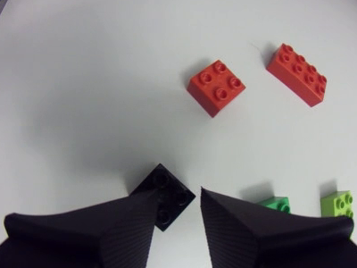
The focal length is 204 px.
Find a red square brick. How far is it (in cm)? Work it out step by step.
Location: (217, 87)
Edges: (201, 71), (229, 102)
Size in pixels = √((229 − 201)² + (102 − 71)²) = 42 px
Actual size ≈ 3.0 cm
Depth = focal length × actual size / size in pixels = 204 × 3.0 / 42 = 14.6 cm
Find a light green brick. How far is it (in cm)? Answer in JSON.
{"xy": [337, 203], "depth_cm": 13.9}
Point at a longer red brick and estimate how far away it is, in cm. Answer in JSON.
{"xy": [297, 73], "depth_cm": 16.0}
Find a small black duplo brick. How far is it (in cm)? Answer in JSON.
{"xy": [165, 194], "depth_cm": 12.3}
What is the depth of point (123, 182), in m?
0.14
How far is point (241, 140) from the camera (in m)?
0.16
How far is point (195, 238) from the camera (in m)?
0.14
